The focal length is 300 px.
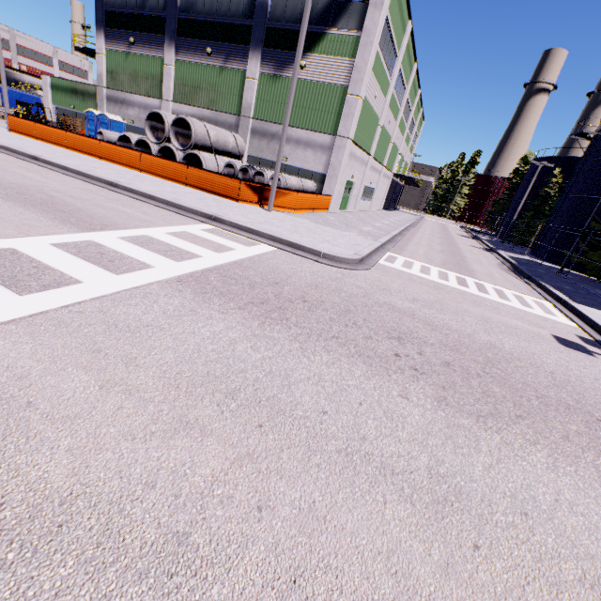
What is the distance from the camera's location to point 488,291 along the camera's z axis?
1113 centimetres

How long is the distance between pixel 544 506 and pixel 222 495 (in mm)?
3062

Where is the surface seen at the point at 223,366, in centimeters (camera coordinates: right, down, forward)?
(-94, 81, 370)

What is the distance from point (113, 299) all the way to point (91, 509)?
3.21 meters

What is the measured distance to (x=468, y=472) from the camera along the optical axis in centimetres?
307

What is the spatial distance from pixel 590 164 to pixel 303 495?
125 feet

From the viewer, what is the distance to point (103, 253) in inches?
238

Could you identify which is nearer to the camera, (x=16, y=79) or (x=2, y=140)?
(x=2, y=140)

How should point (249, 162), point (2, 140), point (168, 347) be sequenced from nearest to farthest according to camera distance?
point (168, 347) < point (2, 140) < point (249, 162)

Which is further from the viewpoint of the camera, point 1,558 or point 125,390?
point 125,390

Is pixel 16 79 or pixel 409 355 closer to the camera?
pixel 409 355

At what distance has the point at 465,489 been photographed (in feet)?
9.43

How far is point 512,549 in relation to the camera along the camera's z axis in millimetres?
2447

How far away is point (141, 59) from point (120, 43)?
8.54ft

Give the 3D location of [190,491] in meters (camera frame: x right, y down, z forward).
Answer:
(-0.84, 1.45, 2.28)

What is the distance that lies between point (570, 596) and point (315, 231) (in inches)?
463

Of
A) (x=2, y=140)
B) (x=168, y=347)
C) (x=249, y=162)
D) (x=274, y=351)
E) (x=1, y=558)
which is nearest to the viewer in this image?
(x=1, y=558)

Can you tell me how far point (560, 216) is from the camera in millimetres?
28688

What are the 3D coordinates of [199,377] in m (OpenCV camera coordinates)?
(-1.15, 0.88, 3.42)

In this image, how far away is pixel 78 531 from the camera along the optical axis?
1.90 metres

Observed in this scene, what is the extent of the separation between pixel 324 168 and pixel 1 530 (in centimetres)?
2332

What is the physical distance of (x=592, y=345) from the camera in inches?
317

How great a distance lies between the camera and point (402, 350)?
17.0ft
